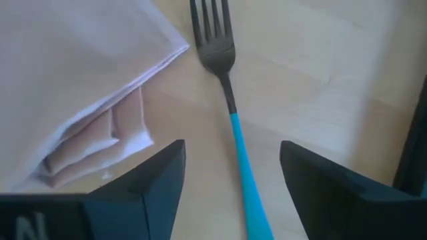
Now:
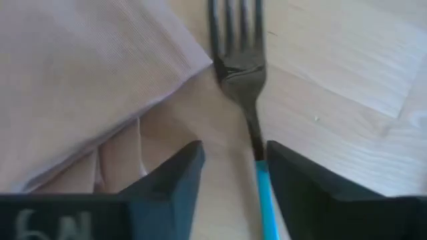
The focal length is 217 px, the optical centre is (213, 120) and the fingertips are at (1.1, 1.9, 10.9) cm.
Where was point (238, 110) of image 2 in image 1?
[216, 80]
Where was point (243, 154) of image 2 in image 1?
[221, 111]
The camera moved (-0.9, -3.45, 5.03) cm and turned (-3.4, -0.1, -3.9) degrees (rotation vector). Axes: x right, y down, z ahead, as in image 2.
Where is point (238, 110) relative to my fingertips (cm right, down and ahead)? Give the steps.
In image 1: (216, 80)
Lens distortion: small
With the camera's turn undone = (216, 80) rotated by (3.4, 0.1, 3.9) degrees = (220, 67)
Parallax in y = 67 − 110 = -43 px
Pixels from centre = 67 − 120 = -53 px
Depth = (focal length × move down − pixels from centre × move ahead) ÷ parallax = (217 × (-3.45) − (-53) × 5.03) ÷ (-43) = (-748.65 − (-266.59)) ÷ (-43) = -482.06 ÷ (-43) = 11.2 cm
Right of the camera = (x − centre x) × depth ÷ focal length = (238 − 213) × 11.2 ÷ 217 = 1.3 cm
Down from the camera = (y − centre y) × depth ÷ focal length = (110 − 120) × 11.2 ÷ 217 = -0.5 cm
From the fingertips = (right, down, depth) − fingertips = (1.3, -0.5, 11.2) − (1.1, 1.9, 10.9) = (0.2, -2.4, 0.3) cm
Between the fingers? no
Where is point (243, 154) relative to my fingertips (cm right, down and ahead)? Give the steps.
In image 1: (221, 111)
Lens distortion: small
With the camera's turn undone = (221, 111) rotated by (3.4, 0.1, 3.9) degrees = (222, 99)
Parallax in y = 99 − 154 = -55 px
Pixels from centre = 99 − 120 = -21 px
Depth = (focal length × move down − pixels from centre × move ahead) ÷ parallax = (217 × (-3.45) − (-21) × 5.03) ÷ (-55) = (-748.65 − (-105.63)) ÷ (-55) = -643.02 ÷ (-55) = 11.7 cm
Right of the camera = (x − centre x) × depth ÷ focal length = (243 − 213) × 11.7 ÷ 217 = 1.6 cm
Down from the camera = (y − centre y) × depth ÷ focal length = (154 − 120) × 11.7 ÷ 217 = 1.8 cm
From the fingertips = (right, down, depth) − fingertips = (1.6, 1.8, 11.7) − (1.1, 1.9, 10.9) = (0.5, -0.1, 0.8) cm
Between the fingers? maybe
